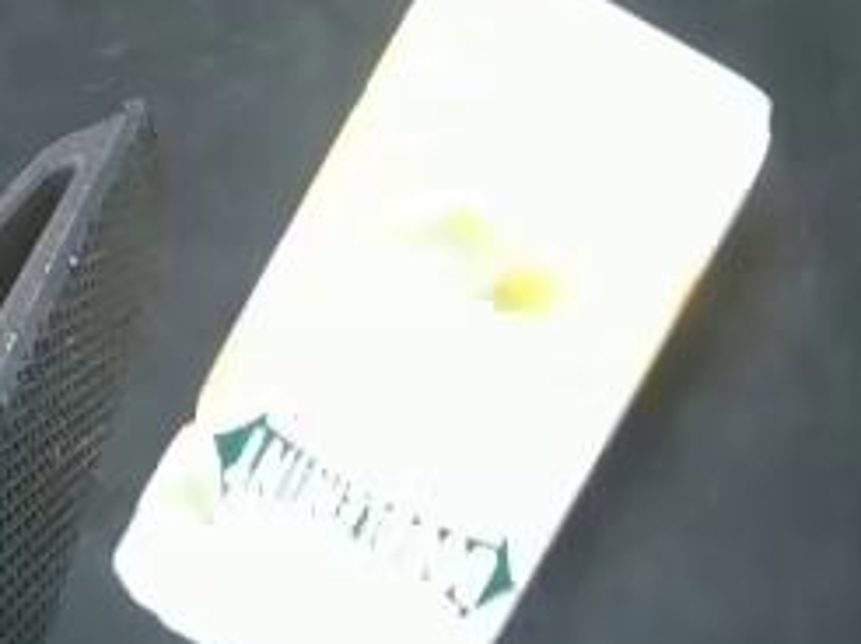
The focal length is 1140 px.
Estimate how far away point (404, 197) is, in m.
0.120
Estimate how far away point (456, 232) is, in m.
0.120
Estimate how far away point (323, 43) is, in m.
0.158
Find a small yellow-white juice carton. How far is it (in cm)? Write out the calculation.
Pixel: (460, 379)
Edges: (276, 252), (612, 440)
Size in pixels = sqrt((612 - 276)**2 + (440 - 252)**2) = 385 px
True size ~ 4.1 cm
Distance from the camera = focal length * true size / size in pixels = 1140 * 4.1 / 385 = 12.1 cm
